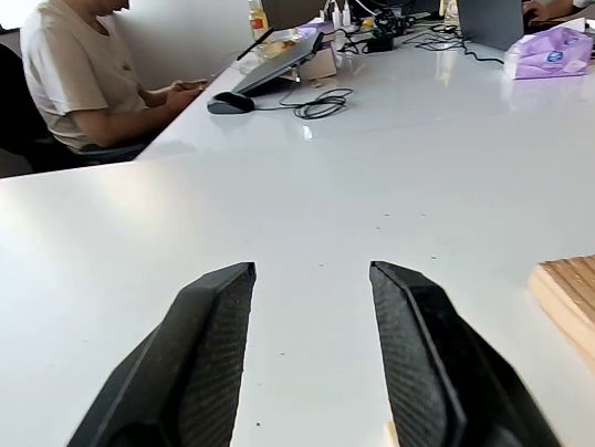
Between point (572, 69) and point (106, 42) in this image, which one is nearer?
point (572, 69)

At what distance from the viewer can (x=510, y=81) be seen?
25.28 inches

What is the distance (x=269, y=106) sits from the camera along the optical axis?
78.7cm

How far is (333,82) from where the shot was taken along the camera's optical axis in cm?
85.5

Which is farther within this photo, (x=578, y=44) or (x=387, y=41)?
(x=387, y=41)

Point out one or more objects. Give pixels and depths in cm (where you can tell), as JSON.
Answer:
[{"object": "open laptop", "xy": [283, 60]}, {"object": "purple tissue pack", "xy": [549, 52], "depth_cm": 59.4}, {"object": "mouse", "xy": [228, 101], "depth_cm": 77.4}, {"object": "bottle", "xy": [257, 14], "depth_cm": 119.1}]

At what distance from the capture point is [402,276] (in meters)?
0.081

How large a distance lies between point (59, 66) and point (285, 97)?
641 mm

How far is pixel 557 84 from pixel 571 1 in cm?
73.9

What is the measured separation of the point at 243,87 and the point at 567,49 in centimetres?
65.0

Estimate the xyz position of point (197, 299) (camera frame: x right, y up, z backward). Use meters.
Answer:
(-0.021, -0.016, -0.070)

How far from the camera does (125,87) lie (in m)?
1.076

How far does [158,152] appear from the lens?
669mm

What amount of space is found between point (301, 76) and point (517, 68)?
0.474 meters

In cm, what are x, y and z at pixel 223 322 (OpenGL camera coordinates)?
(-1.6, -2.1, -7.1)

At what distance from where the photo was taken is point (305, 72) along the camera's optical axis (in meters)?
0.878

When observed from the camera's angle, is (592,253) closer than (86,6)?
Yes

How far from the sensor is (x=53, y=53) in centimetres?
94.0
